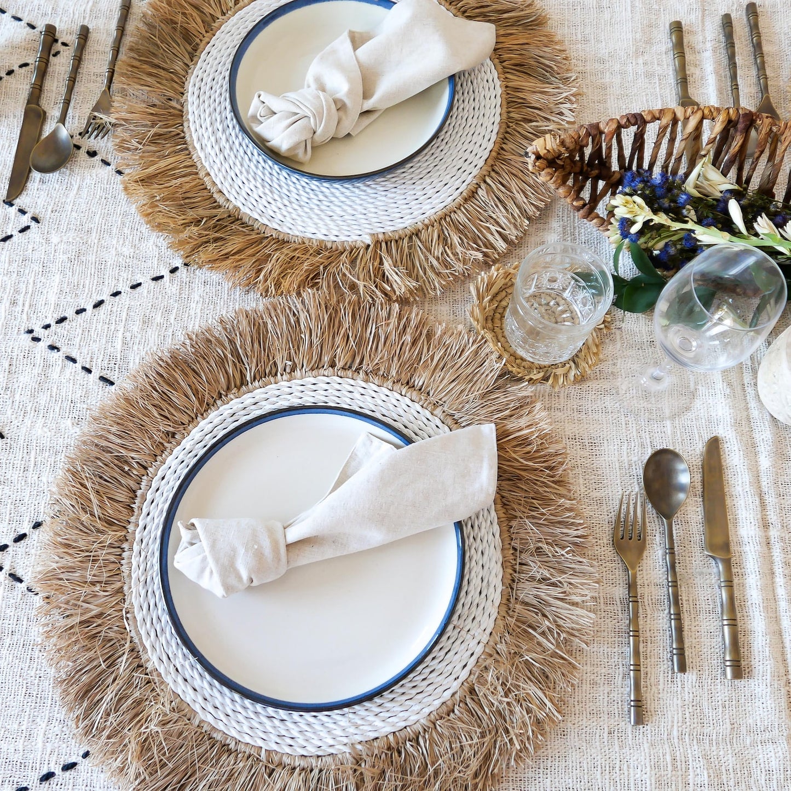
Prompt: Find the distance between the white ceramic plate at (312, 601) and the camera.
Response: Approximately 86.5 cm.

Prompt: How far back from the lens is the knotted linen napkin at (351, 511)?
Response: The knotted linen napkin at (351, 511) sits about 84.6 cm away.

Prompt: how far between the brass knife at (720, 550) and the white ceramic plate at (312, 601)
Response: It's about 39.2 cm.

Prompt: How much distance separates the camera from the blue rim plate at (261, 605)?
Response: The blue rim plate at (261, 605) sits about 86.0 cm away.

Prompt: What distance is the brass knife at (720, 550) from the camera at?
Response: 93.2 cm from the camera.

Prompt: Give the depth of pixel (648, 665) relative to the camera.
Response: Depth: 90.4 cm.

Prompt: In this picture, how far from the camera is the white woven placemat at (359, 715)?
Response: Maybe 84.1 cm.

